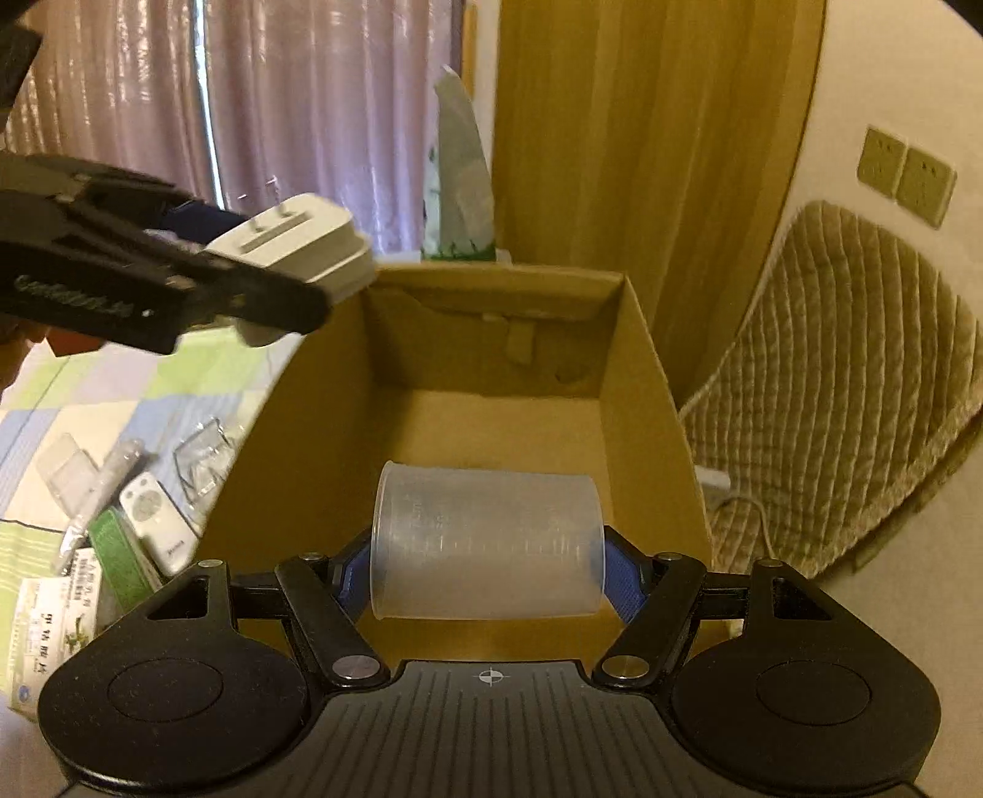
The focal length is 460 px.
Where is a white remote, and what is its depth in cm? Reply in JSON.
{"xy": [154, 522], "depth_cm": 28.6}
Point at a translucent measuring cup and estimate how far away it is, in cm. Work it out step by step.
Location: (489, 541)
Edges: (371, 540), (603, 544)
Span in pixels = sqrt((603 - 371)^2 + (544 - 540)^2) = 232 px
Real span: about 6.4 cm
Depth = focal length * real span / span in pixels = 460 * 6.4 / 232 = 12.7 cm
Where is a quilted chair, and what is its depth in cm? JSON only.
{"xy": [848, 393], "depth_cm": 45.4}
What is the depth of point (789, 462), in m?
0.555
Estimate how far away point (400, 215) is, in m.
1.378
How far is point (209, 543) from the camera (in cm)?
16.5
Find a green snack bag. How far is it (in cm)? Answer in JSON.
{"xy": [461, 178], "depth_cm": 39.6}
